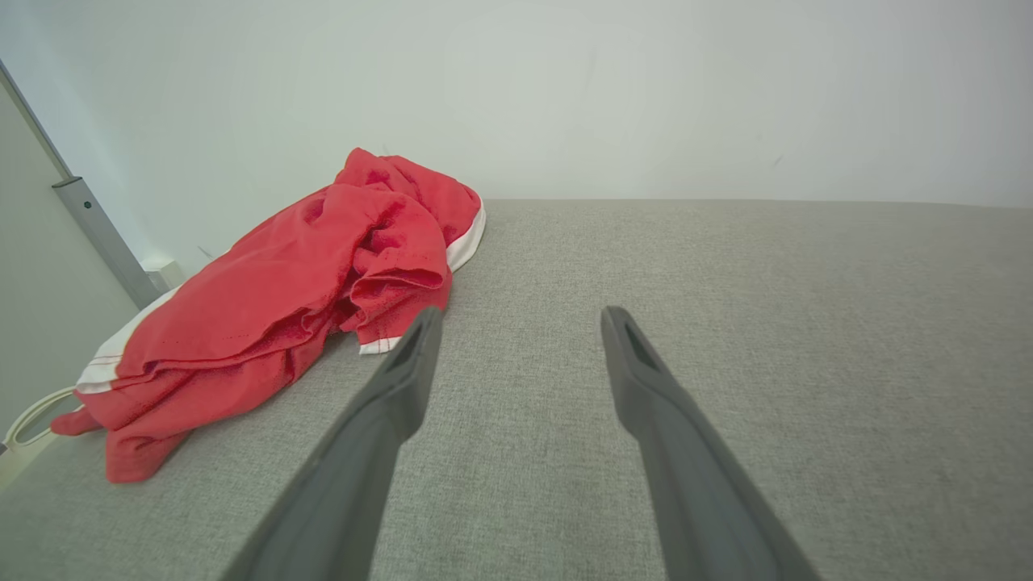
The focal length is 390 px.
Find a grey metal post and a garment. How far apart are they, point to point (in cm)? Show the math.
Grey metal post: pixel (89, 217), depth ≈ 68.5 cm
Garment: pixel (282, 315), depth ≈ 22.6 cm
Offset in the image plane ≈ 68.3 cm
Depth offset = 68.5 - 22.6 = 45.9 cm
Total distance = sqrt(offset in the image plane^2 + depth offset^2) = sqrt(68.3^2 + 45.9^2) = 82.3 cm
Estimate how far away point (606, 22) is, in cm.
48.9
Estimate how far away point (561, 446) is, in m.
0.193
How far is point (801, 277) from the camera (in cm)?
27.5
